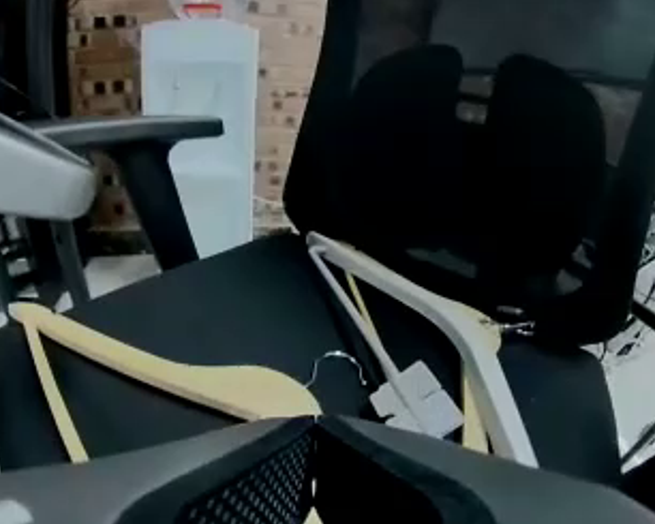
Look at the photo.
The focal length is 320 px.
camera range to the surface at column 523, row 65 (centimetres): 28
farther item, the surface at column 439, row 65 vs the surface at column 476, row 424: surface at column 439, row 65
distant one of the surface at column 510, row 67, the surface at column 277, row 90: surface at column 277, row 90
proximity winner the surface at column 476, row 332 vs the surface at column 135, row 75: surface at column 476, row 332
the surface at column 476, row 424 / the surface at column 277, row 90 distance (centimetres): 120
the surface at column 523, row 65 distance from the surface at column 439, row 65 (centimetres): 9
